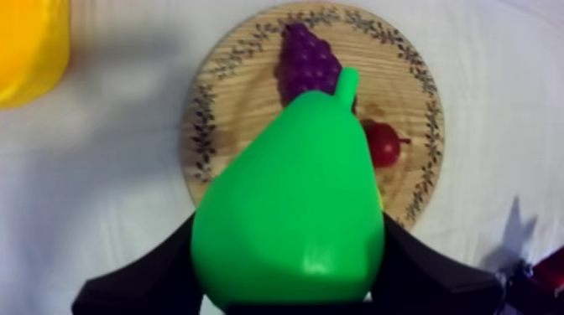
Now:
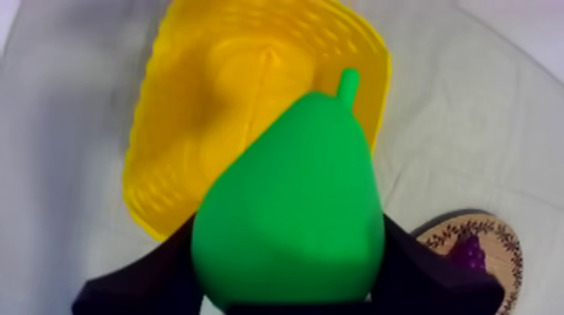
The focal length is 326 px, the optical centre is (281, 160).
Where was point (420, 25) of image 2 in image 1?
out of view
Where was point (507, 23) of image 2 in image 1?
out of view
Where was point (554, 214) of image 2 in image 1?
[436, 18]
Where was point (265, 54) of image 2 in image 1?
out of view
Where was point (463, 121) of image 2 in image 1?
out of view
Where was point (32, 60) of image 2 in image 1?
out of view
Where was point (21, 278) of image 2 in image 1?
out of view
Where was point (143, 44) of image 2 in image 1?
out of view
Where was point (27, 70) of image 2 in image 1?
out of view
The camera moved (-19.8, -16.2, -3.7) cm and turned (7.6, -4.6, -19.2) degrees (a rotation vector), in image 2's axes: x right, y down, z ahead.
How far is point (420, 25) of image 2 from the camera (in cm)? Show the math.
In image 1: out of view, so can't triangulate
Depth ≈ 35.4 cm
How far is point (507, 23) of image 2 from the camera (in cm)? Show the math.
In image 1: out of view, so can't triangulate
Depth ≈ 33.6 cm
